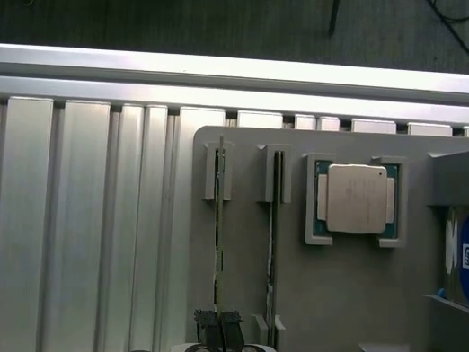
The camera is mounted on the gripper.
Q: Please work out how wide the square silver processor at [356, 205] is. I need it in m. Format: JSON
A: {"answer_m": 0.05}
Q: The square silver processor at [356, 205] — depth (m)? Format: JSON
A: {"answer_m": 0.22}
